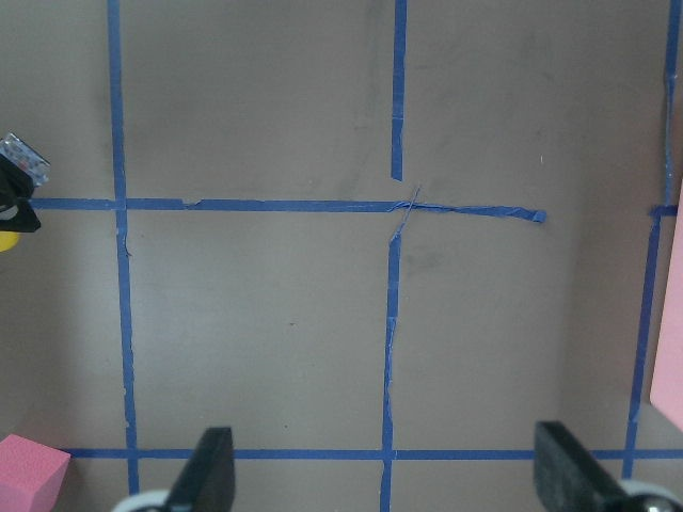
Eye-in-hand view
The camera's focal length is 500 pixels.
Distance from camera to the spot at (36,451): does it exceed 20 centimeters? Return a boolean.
True
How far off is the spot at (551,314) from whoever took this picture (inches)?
18.0 inches.
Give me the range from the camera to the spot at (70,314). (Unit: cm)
45.0 centimeters.
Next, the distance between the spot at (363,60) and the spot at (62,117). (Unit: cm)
26.3 centimeters.
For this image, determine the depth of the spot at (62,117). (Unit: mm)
425 millimeters.
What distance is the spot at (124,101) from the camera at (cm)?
42.4 centimeters.
